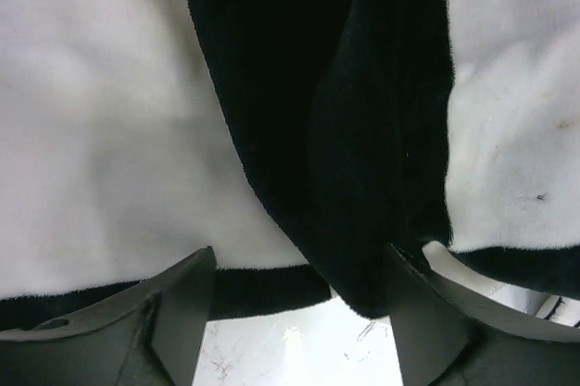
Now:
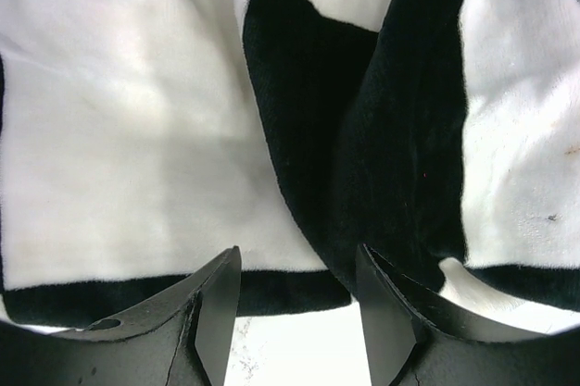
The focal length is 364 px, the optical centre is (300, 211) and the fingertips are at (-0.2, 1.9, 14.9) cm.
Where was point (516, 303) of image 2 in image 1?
[498, 286]
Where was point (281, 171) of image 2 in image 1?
[246, 158]
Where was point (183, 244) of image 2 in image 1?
[133, 247]
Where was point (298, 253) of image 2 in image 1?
[270, 248]
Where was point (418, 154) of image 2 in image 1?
[400, 130]
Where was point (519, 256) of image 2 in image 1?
[504, 238]
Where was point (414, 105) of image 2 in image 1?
[395, 76]
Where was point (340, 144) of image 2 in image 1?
[310, 123]
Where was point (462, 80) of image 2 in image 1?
[448, 45]
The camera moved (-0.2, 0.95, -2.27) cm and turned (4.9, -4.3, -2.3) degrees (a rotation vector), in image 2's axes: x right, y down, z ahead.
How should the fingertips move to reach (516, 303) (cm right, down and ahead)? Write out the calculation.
Match in image 1: (498, 286)
Lens distortion: small
With the camera's turn undone = (498, 286) rotated by (-4.9, 4.3, 2.3) degrees = (536, 333)
Disparity in y = 333 - 303 = 30 px
Pixels from centre = 333 - 211 = 122 px
Depth = (focal length · move down - pixels from centre · move ahead) / disparity = (364 · 0.95 - 122 · (-2.27)) / 30 = (345.8 - (-276.94)) / 30 = 622.74 / 30 = 20.8 cm
Right of the camera ≈ 12.5 cm
Down from the camera ≈ 5.3 cm
From the fingertips = (right, down, depth) - fingertips = (12.5, 5.3, 20.8) - (-0.2, 1.9, 14.9) = (12.7, 3.4, 5.9) cm
Between the fingers? no
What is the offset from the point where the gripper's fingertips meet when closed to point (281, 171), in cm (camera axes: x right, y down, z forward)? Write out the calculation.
Match in image 1: (246, 158)
Lens distortion: small
With the camera's turn undone = (246, 158) rotated by (-4.9, 4.3, 2.3) degrees = (276, 188)
Disparity in y = 188 - 171 = 17 px
Pixels from centre = 188 - 211 = -23 px
Depth = (focal length · move down - pixels from centre · move ahead) / disparity = (364 · 0.95 - (-23) · (-2.27)) / 17 = (345.8 - 52.21) / 17 = 293.59 / 17 = 17.3 cm
Right of the camera = (x - centre x) · depth / focal length = (281 - 300) · 17.3 / 364 = -0.9 cm
Down from the camera = (y - centre y) · depth / focal length = (171 - 211) · 17.3 / 364 = -1.9 cm
From the fingertips = (right, down, depth) - fingertips = (-0.9, -1.9, 17.3) - (-0.2, 1.9, 14.9) = (-0.7, -3.8, 2.4) cm
Between the fingers? no
